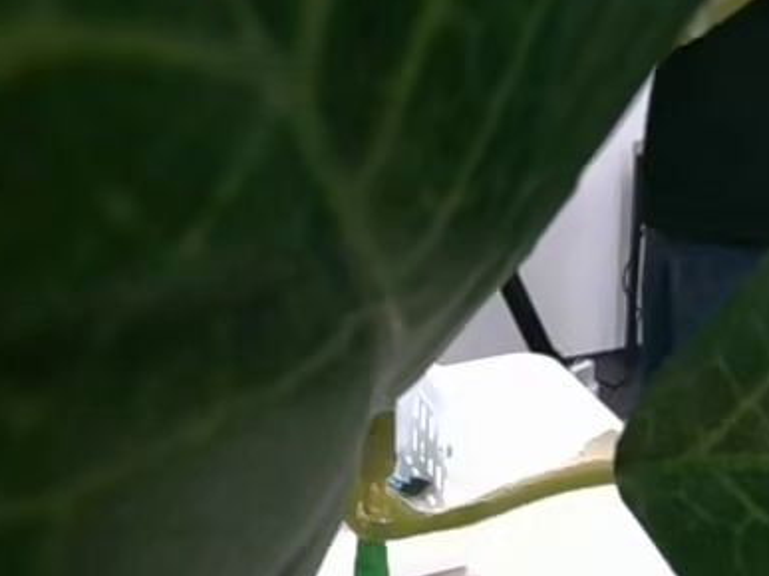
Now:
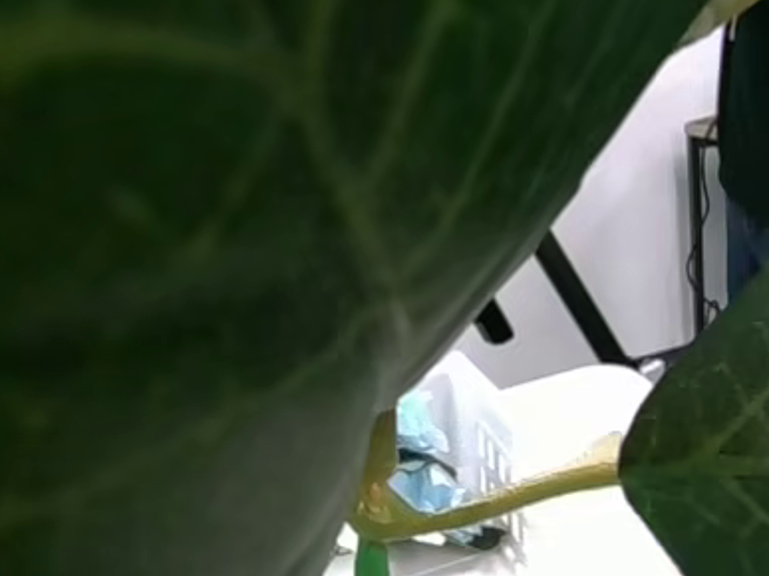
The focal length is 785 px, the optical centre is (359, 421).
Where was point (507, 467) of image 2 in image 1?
[436, 428]
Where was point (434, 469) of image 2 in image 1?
hidden
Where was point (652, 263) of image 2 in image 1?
[592, 269]
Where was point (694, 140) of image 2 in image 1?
[639, 159]
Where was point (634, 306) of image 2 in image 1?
[572, 308]
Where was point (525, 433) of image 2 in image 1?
[453, 399]
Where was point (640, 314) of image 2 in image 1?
[577, 316]
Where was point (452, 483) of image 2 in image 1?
hidden
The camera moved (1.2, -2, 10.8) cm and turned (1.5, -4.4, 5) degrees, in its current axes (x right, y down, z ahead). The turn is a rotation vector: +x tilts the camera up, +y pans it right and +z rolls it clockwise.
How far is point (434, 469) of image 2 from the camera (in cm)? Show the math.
Match in image 1: hidden, so can't triangulate
Depth by eye ≈ 65.5 cm
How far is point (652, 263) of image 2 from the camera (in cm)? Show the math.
Match in image 1: (592, 269)
Lens distortion: small
Without the rotation = (592, 269) rotated by (-1.5, 4.4, -5) degrees = (644, 264)
Shift in x = 644 - 652 = -8 px, too small to triangulate
Depth by eye ≈ 224.7 cm
